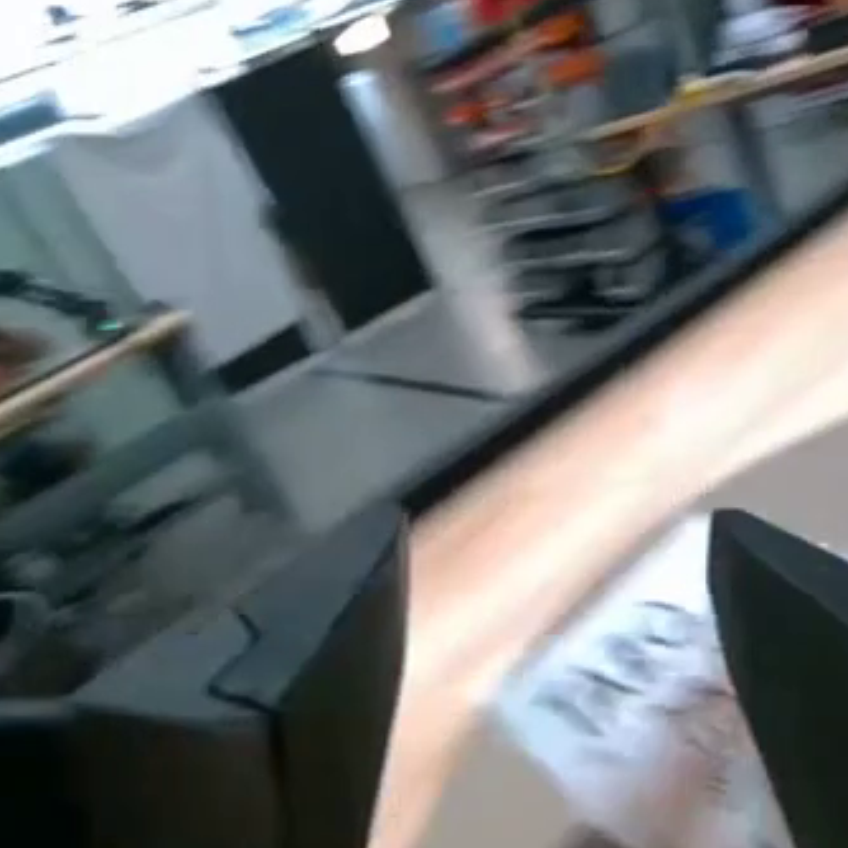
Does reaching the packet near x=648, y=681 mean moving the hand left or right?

right

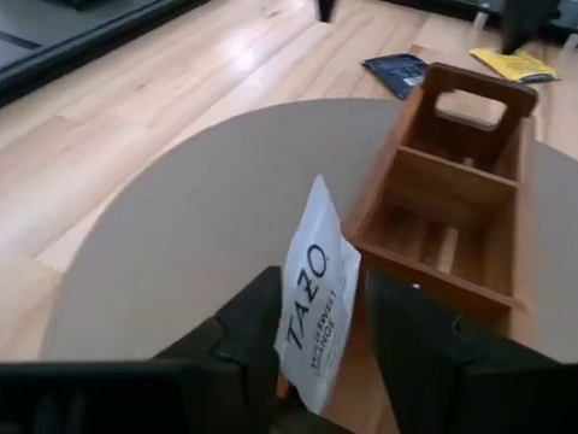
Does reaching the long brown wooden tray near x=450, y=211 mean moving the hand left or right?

right

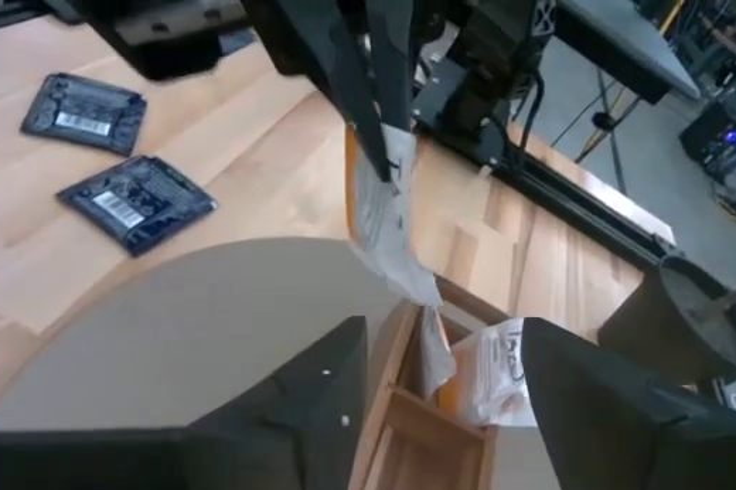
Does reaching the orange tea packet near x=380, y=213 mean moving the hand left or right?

left

